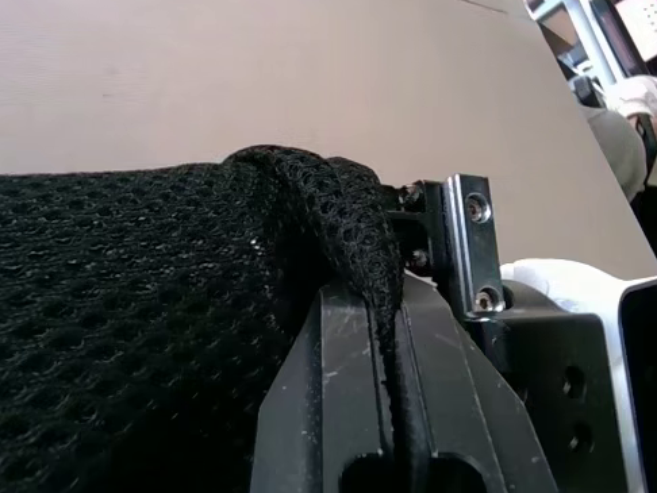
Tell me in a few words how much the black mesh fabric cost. Can't tell from the photo.
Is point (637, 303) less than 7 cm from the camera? no
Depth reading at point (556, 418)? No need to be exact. 10 cm
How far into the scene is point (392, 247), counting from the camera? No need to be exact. 8 cm
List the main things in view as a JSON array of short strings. ["black mesh fabric", "dark gripper jaws", "metal bracket with screws", "white and black gripper housing", "plain beige-grey surface", "cluttered background"]
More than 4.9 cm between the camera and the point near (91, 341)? yes
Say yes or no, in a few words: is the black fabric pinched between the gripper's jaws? Yes, it's pinched between them.
